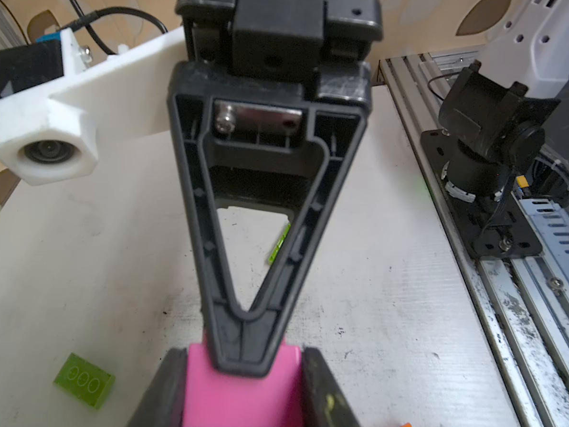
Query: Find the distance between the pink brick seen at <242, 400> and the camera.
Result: Around 8.6 centimeters
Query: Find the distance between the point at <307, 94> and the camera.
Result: Around 10.9 centimeters
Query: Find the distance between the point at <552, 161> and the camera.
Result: Around 44.5 centimeters
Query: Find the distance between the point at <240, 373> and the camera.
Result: Around 8.5 centimeters
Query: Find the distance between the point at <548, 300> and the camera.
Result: Around 35.5 centimeters
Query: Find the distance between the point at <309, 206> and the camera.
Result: Around 10.1 centimeters
